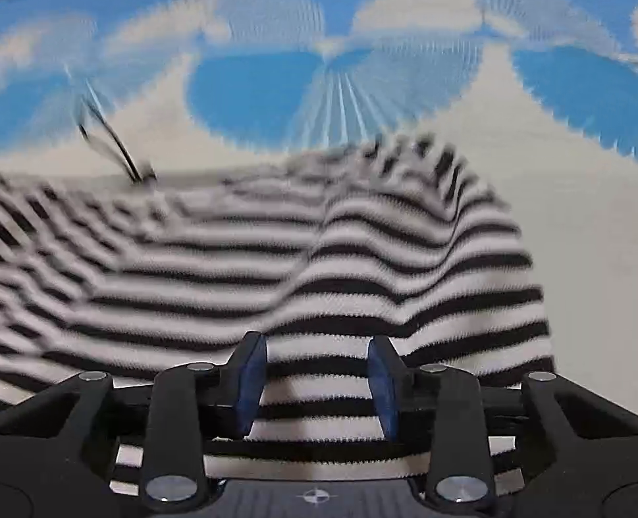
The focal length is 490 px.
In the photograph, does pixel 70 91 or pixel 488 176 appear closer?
pixel 488 176

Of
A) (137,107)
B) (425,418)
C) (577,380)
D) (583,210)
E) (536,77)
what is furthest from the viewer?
(137,107)

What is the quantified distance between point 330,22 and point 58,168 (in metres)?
0.306

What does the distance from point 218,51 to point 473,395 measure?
0.465 meters

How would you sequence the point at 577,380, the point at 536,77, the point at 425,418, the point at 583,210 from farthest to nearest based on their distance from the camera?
1. the point at 536,77
2. the point at 583,210
3. the point at 577,380
4. the point at 425,418

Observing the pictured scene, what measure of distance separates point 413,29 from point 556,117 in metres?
0.177

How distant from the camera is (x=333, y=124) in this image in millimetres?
365

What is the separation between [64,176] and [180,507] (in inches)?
15.65

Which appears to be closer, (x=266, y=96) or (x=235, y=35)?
(x=266, y=96)

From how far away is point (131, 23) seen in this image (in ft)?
1.809

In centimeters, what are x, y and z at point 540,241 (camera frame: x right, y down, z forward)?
(13.3, -0.9, 27.3)

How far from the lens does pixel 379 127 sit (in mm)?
355

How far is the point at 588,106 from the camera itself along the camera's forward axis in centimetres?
33.7

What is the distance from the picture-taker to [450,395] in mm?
87

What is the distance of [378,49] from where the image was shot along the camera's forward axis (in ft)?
1.380

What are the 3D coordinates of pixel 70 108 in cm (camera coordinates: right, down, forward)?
(-26.0, -15.3, 44.8)

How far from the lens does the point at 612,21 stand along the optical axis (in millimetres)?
410

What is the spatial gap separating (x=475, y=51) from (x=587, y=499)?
42.4cm

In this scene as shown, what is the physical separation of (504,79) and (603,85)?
91 mm

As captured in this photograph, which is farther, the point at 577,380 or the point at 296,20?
the point at 296,20

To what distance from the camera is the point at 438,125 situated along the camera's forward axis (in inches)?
13.67

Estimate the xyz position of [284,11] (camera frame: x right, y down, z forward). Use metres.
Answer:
(-0.039, -0.273, 0.495)

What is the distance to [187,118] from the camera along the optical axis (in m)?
0.402
